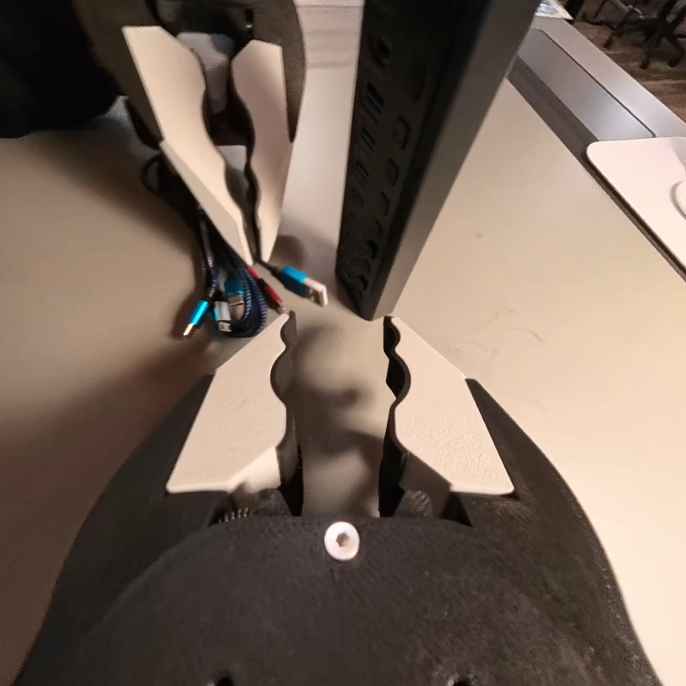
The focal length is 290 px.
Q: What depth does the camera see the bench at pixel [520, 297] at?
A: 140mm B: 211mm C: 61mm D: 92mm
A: B: 211mm
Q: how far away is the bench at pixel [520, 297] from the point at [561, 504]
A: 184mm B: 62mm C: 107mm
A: A: 184mm
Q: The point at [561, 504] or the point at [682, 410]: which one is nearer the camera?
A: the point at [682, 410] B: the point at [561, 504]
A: B: the point at [561, 504]
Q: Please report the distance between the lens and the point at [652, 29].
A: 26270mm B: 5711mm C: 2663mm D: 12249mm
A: C: 2663mm
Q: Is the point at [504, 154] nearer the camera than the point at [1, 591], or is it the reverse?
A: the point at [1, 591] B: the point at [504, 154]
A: A: the point at [1, 591]
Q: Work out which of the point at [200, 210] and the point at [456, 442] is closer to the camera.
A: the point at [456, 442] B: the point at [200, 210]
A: A: the point at [456, 442]
